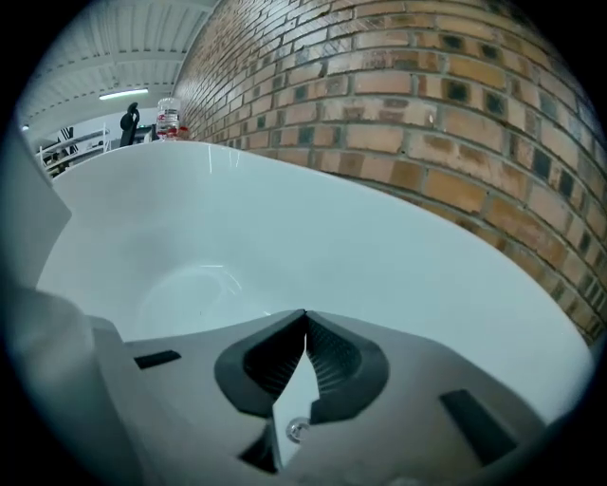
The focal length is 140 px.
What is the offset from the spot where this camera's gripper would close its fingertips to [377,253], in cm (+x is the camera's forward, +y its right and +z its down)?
(11.5, 12.6, -3.1)

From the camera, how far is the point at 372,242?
0.224 metres

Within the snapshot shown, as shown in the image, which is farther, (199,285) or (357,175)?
(199,285)

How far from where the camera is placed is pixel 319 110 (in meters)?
0.257

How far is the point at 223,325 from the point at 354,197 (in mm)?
482

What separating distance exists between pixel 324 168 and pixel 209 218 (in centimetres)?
45.9

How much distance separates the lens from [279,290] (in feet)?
1.301

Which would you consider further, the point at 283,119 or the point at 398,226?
the point at 283,119

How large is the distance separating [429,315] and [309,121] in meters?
0.450

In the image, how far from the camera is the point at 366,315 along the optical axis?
241mm

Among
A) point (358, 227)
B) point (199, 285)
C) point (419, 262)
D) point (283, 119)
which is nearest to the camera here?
point (419, 262)

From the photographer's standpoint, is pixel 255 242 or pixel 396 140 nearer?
pixel 396 140

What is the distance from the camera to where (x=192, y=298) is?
1.326 ft

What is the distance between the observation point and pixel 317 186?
0.884 ft

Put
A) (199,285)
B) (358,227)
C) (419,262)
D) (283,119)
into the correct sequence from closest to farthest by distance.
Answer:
(419,262)
(358,227)
(283,119)
(199,285)

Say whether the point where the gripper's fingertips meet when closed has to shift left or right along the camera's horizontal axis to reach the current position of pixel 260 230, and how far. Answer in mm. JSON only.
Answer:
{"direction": "left", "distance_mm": 120}

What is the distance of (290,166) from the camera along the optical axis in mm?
305

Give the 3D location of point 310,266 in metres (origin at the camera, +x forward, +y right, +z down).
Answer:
(0.321, 0.013, 0.058)

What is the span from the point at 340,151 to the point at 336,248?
0.663 feet

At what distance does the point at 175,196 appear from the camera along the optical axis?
17.38 inches

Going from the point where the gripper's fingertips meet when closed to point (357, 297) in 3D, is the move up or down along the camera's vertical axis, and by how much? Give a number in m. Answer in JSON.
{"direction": "down", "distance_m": 0.056}

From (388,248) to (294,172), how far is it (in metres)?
0.242

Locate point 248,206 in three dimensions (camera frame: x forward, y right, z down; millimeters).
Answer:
(414, -173, -105)

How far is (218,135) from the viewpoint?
57.1 centimetres

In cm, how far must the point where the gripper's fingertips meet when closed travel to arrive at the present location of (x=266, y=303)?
35.5

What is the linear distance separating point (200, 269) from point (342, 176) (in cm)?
59.5

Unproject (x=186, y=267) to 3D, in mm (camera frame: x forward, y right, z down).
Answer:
(484, -484, 108)
